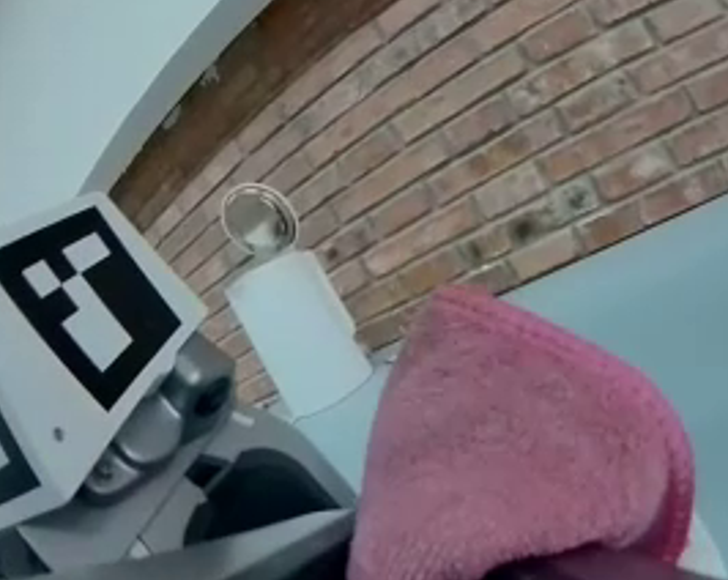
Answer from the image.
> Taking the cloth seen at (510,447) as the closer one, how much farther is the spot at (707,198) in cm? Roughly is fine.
41
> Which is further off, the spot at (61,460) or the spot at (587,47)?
spot at (587,47)
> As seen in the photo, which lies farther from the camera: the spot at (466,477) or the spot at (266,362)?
spot at (266,362)
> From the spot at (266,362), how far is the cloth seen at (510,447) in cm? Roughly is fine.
55
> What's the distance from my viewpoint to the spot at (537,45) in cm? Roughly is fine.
53
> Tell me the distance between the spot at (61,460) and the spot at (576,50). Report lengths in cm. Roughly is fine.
69
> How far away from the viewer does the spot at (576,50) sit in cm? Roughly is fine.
51
